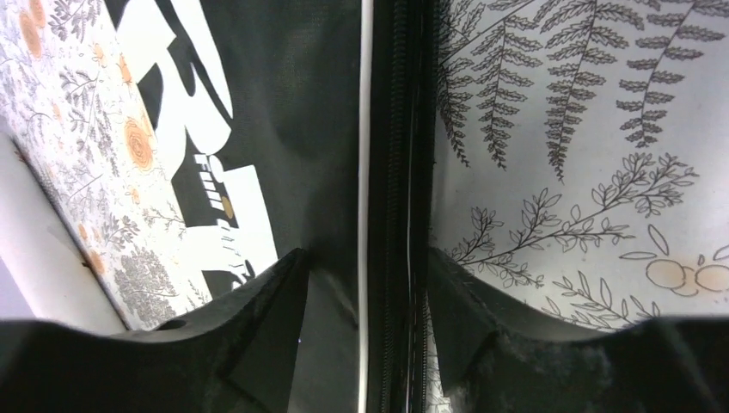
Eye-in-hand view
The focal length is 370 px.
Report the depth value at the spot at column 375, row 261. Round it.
The spot at column 375, row 261 appears at a camera distance of 0.14 m.
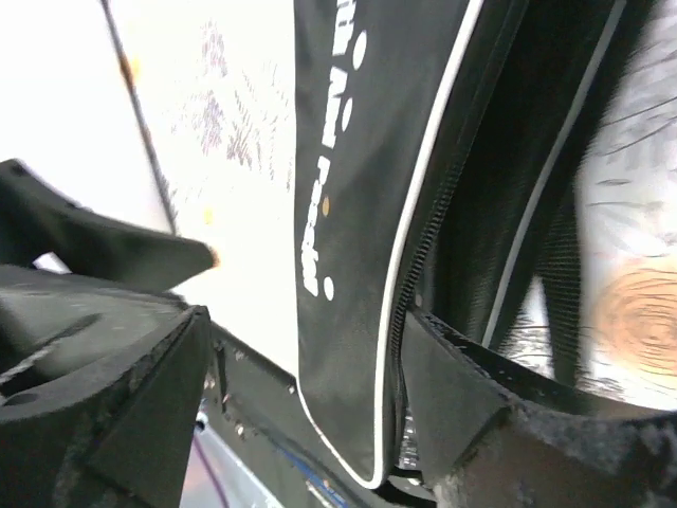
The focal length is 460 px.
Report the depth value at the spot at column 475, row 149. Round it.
The spot at column 475, row 149 appears at a camera distance of 0.18 m.
